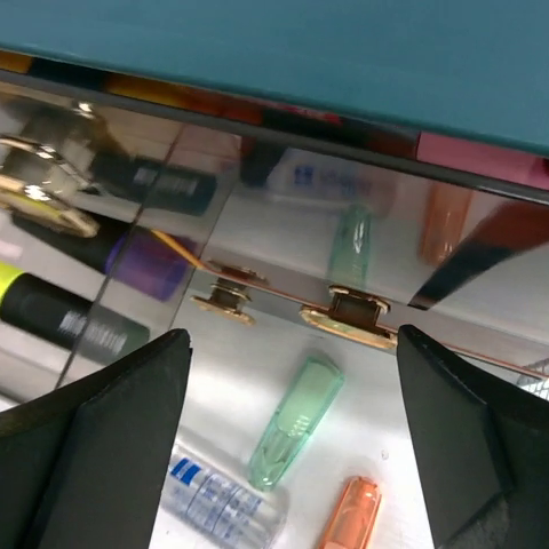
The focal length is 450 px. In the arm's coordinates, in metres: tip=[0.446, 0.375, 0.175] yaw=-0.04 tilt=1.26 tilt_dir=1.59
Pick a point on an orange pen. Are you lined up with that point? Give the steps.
Orange pen: pixel (350, 523)
Going straight down, the gripper lands at: (339, 390)
Error right in the picture ≈ 0.004 m
Error up in the picture ≈ -0.072 m
Picture right, in the arm's axes = (cos(yaw), sin(yaw)) = (cos(-0.04), sin(-0.04)) = (0.999, -0.040)
Picture up, in the arm's axes = (-sin(yaw), cos(yaw)) = (0.040, 0.999)
Move = error right × picture right + error up × picture up = 0.004 × (0.999, -0.040) + (-0.072) × (0.040, 0.999) = (0.001, -0.072) m
New position = tip + move = (0.446, 0.375) + (0.001, -0.072) = (0.447, 0.303) m
Length of the move = √(0.001² + (-0.072)²) = 0.072 m
Lined up (within 0.02 m)? 0.072 ≥ 0.02, so no
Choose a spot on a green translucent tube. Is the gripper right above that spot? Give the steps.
Green translucent tube: pixel (318, 382)
Going straight down, the gripper lands at: (339, 390)
Error right in the picture ≈ -0.012 m
Error up in the picture ≈ 0.005 m
Picture right, in the arm's axes = (cos(yaw), sin(yaw)) = (cos(-0.04), sin(-0.04)) = (0.999, -0.040)
Picture up, in the arm's axes = (-sin(yaw), cos(yaw)) = (0.040, 0.999)
Move = error right × picture right + error up × picture up = -0.012 × (0.999, -0.040) + 0.005 × (0.040, 0.999) = (-0.012, 0.005) m
New position = tip + move = (0.446, 0.375) + (-0.012, 0.005) = (0.434, 0.380) m
Length of the move = √((-0.012)² + 0.005²) = 0.013 m
Lined up (within 0.02 m)? 0.013 < 0.02, so yes
